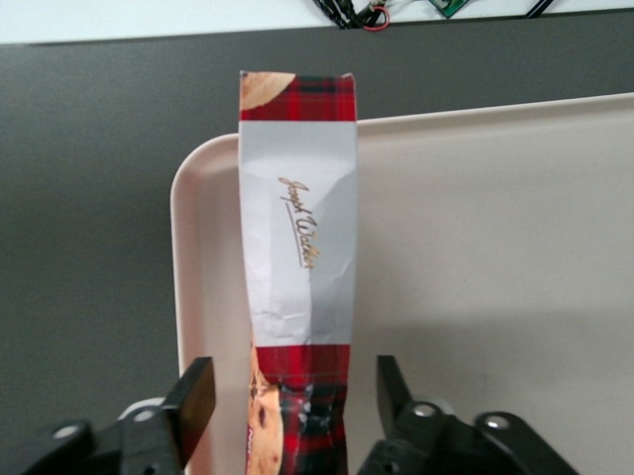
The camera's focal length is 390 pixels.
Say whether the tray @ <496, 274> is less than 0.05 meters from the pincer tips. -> Nope
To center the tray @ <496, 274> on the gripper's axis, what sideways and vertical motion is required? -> 0.108 meters right, then 0.028 meters up
